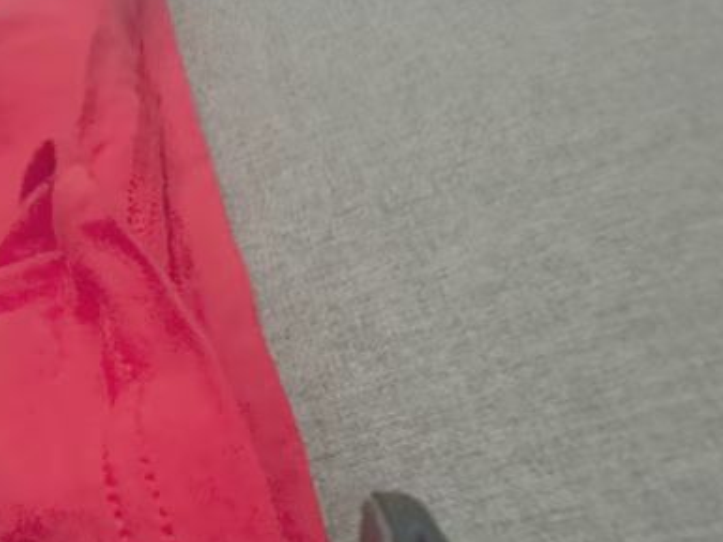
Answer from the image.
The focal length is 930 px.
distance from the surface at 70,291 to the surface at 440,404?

I get 6.1 centimetres.

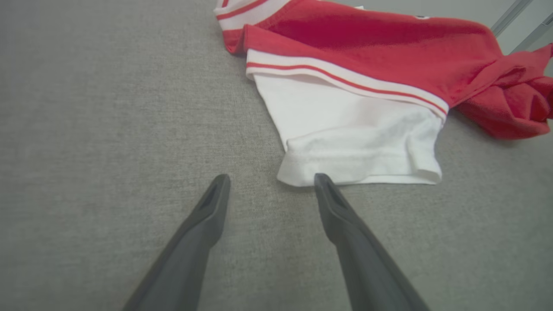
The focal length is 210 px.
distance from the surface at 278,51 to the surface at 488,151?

I get 21.9 centimetres.

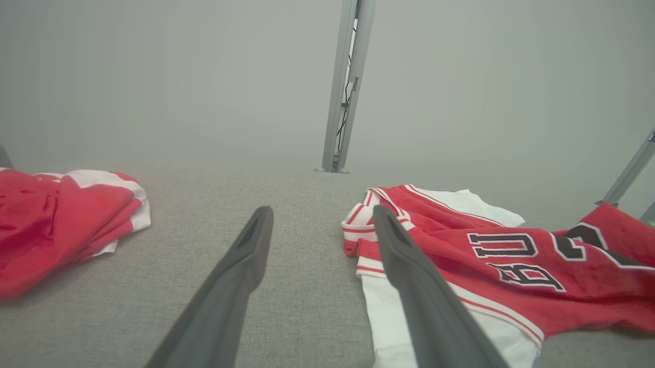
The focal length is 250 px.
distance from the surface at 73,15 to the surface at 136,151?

I get 33.4 centimetres.

